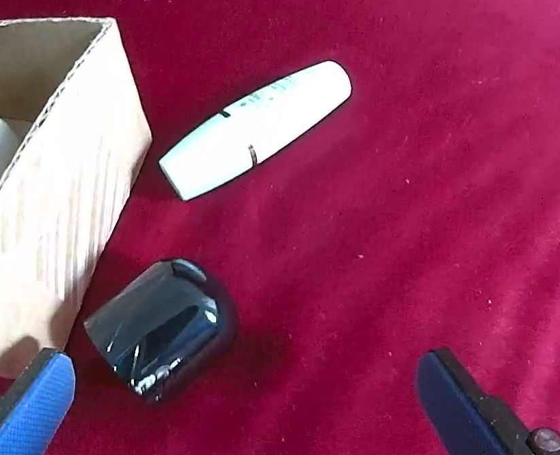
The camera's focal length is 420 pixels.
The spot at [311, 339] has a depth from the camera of 15 cm.
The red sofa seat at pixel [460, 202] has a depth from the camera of 17 cm.
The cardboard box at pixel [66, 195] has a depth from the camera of 12 cm.
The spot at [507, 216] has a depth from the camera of 17 cm.
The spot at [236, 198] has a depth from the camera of 17 cm.
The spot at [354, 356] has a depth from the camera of 14 cm.
